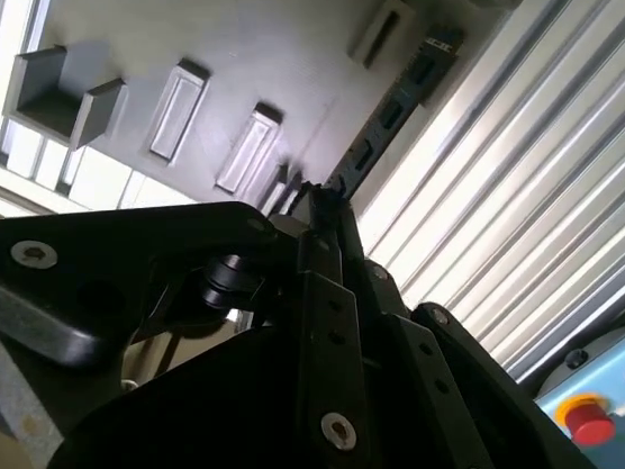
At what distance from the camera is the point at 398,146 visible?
0.876 ft

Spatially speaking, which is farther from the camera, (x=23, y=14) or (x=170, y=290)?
(x=23, y=14)

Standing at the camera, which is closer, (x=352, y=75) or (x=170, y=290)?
(x=170, y=290)

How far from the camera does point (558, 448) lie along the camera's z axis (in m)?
0.082

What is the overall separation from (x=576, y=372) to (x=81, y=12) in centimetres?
38.9

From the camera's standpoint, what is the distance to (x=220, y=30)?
0.773ft

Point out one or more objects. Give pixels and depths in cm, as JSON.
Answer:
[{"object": "red button", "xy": [590, 422], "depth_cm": 30.5}]

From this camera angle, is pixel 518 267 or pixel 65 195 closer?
pixel 65 195

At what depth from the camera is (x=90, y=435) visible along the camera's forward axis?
0.182 feet

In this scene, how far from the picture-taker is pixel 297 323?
3.30 inches

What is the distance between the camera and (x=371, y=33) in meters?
0.235

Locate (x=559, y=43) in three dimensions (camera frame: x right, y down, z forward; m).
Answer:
(0.137, -0.106, 0.245)

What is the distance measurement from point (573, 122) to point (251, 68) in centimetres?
19.3

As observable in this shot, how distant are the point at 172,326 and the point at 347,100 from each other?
0.625ft

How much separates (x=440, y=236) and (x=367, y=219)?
52mm

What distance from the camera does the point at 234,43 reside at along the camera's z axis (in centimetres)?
23.9

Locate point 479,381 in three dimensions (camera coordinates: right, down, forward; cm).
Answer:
(3.6, 3.2, 9.7)

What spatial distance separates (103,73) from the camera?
0.246m
